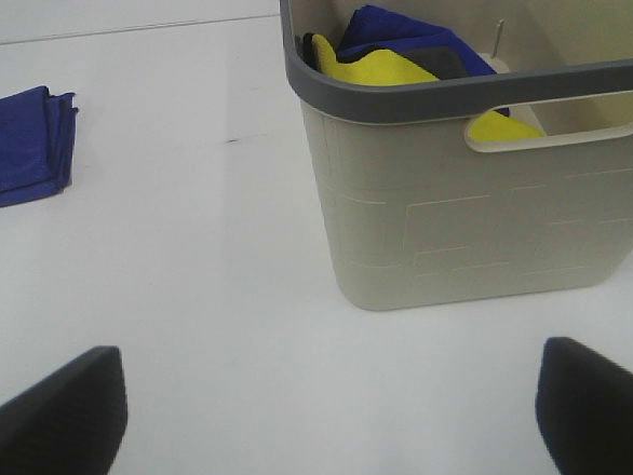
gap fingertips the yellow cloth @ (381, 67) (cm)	42.6
